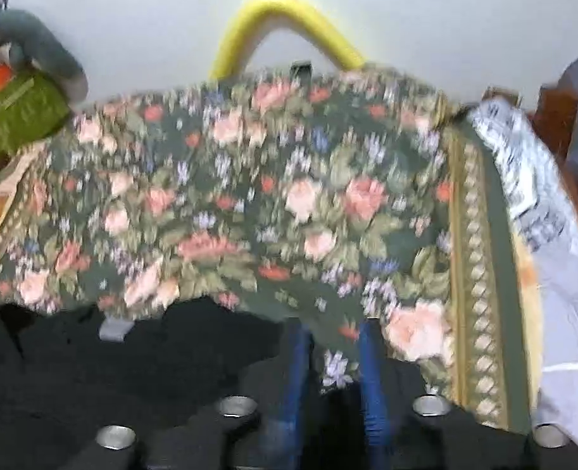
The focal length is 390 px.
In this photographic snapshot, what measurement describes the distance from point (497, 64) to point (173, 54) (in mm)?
1165

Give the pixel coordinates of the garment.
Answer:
[86,387]

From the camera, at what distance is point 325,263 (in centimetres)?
36.8

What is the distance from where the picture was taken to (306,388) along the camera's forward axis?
0.086m

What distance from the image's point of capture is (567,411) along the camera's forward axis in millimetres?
232

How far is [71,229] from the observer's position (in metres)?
0.522

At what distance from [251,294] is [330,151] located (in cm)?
22.9

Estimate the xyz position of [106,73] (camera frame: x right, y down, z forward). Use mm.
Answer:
(-791, -678, 1441)

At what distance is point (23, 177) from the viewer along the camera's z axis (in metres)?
0.620

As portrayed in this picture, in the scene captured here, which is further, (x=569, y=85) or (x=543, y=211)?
(x=569, y=85)

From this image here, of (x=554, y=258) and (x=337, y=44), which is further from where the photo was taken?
(x=337, y=44)

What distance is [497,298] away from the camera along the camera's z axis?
0.305 m

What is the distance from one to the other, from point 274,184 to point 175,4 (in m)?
1.092

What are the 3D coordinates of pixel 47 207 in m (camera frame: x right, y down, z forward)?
(-0.405, -0.046, 0.563)

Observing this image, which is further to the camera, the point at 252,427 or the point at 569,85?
the point at 569,85

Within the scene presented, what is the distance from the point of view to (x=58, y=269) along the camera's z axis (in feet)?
1.539

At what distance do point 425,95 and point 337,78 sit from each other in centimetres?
12.4

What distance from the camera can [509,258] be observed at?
0.333 meters
